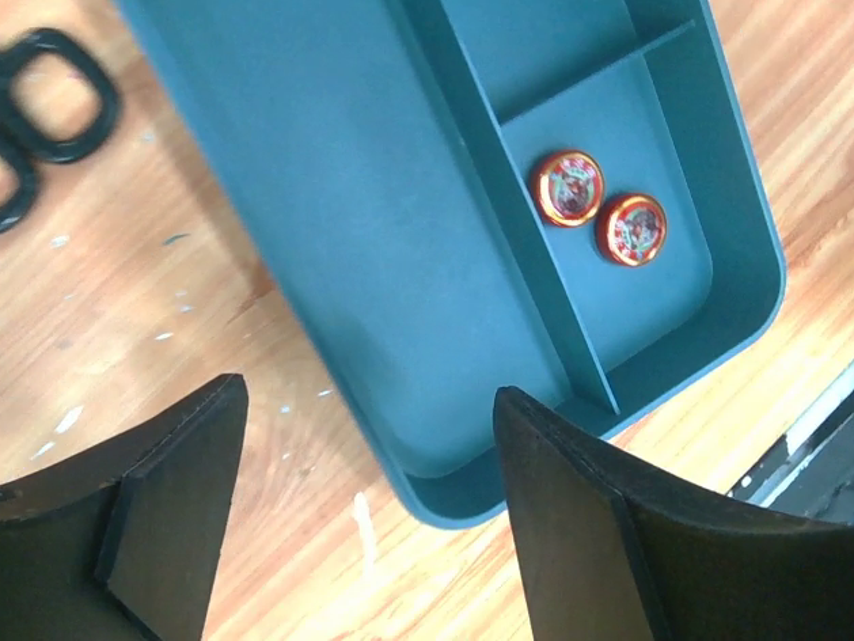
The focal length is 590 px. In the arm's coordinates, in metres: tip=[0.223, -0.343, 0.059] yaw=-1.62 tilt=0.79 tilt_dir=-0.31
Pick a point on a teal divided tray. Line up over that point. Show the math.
Teal divided tray: pixel (378, 103)
Going straight down, the gripper lands at: (349, 375)
Offset right in the image ~ 0.012 m
Offset up in the image ~ 0.082 m
Image right, in the arm's axes = (cos(yaw), sin(yaw)) = (cos(-1.62), sin(-1.62)) = (-0.049, -0.999)
Image up, in the arm's axes = (-sin(yaw), cos(yaw)) = (0.999, -0.049)
Move = offset right * image right + offset up * image up = 0.012 * (-0.049, -0.999) + 0.082 * (0.999, -0.049) = (0.081, -0.016) m
Target = tip + move = (0.223, -0.343) + (0.081, -0.016) = (0.304, -0.359) m
Distance to move = sqrt(0.081**2 + (-0.016)**2) = 0.083 m
Lined up before moving (within 0.02 m)? 0.083 >= 0.02, so no
